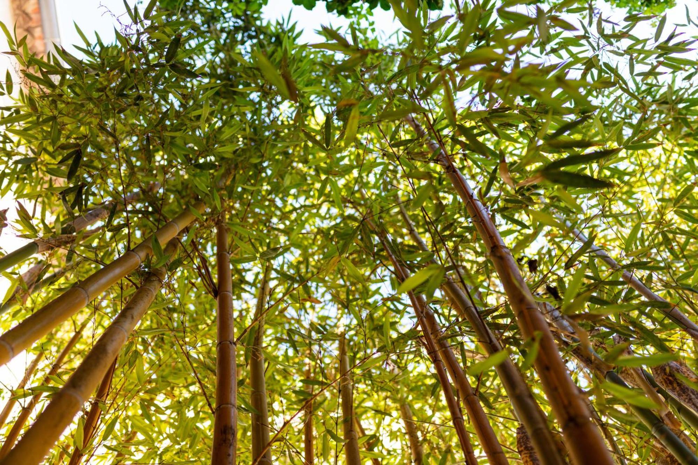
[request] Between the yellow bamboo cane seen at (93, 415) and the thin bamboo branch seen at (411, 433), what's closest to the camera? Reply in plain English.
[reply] Looks like the yellow bamboo cane.
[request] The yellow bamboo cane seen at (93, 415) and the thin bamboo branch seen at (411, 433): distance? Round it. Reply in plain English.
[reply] They're about 2.2 meters apart.
